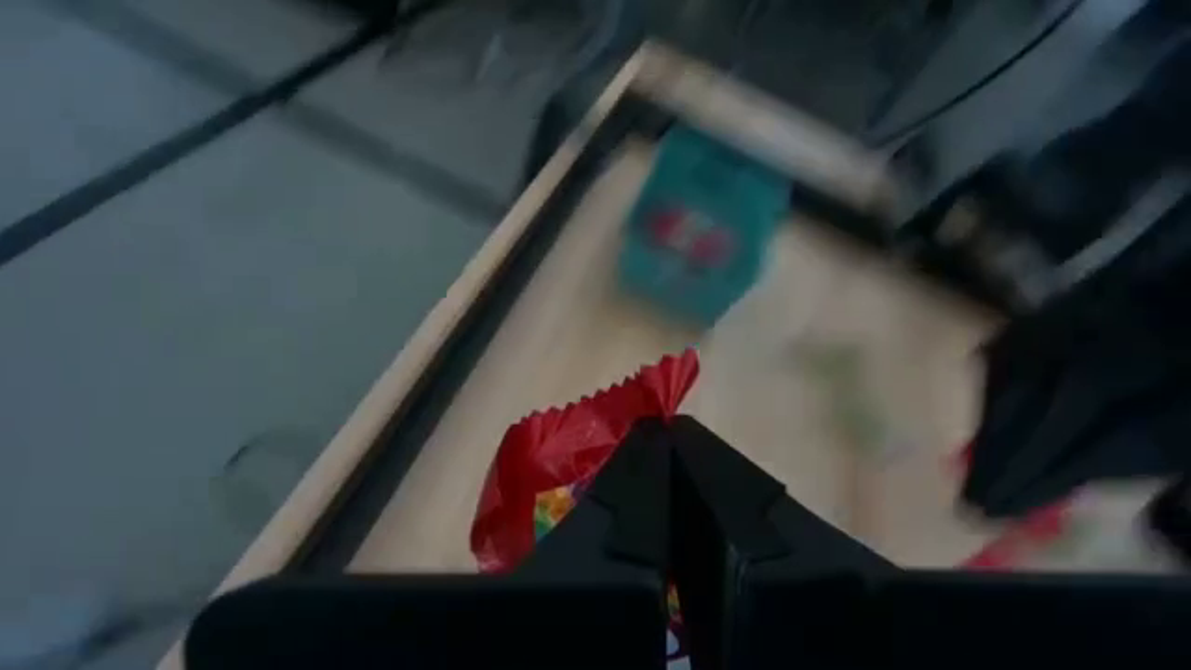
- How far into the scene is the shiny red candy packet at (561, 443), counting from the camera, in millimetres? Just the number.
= 114
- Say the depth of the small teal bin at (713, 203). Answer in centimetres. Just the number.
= 45.6
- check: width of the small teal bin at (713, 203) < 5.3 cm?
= no
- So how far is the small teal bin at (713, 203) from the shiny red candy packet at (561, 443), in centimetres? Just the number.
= 37.5
